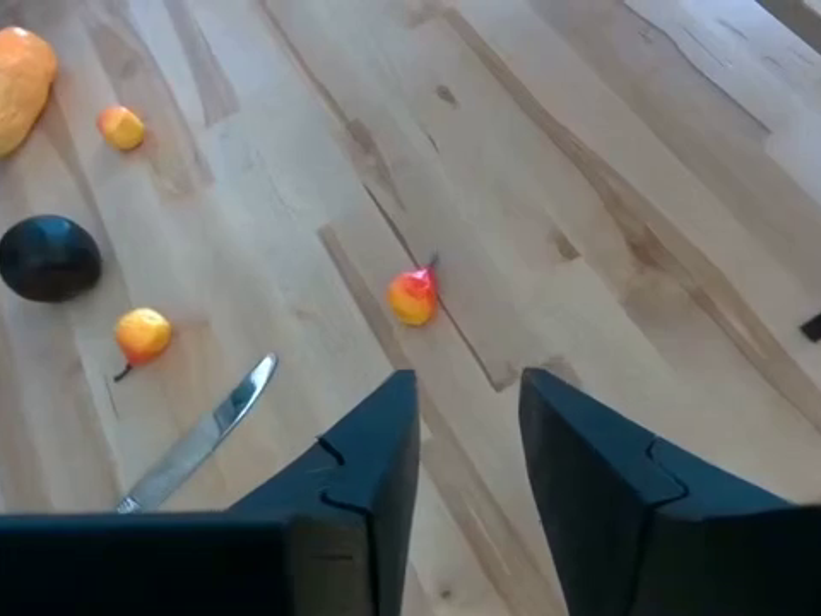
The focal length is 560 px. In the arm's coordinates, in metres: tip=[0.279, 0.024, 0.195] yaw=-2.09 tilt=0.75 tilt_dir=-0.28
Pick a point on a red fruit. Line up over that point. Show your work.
Red fruit: pixel (411, 296)
Where the gripper would land: (531, 476)
Offset right in the picture ≈ -0.061 m
Offset up in the picture ≈ 0.099 m
Picture right, in the arm's axes = (cos(yaw), sin(yaw)) = (cos(-2.09), sin(-2.09)) = (-0.496, -0.868)
Picture up, in the arm's axes = (-sin(yaw), cos(yaw)) = (0.868, -0.496)
Move = offset right · picture right + offset up · picture up = -0.061 · (-0.496, -0.868) + 0.099 · (0.868, -0.496) = (0.116, 0.004) m
New position = tip + move = (0.279, 0.024) + (0.116, 0.004) = (0.395, 0.028) m
Distance to move = √(0.116² + 0.004²) = 0.116 m
Lined up before moving (within 0.02 m)? 0.116 ≥ 0.02, so no
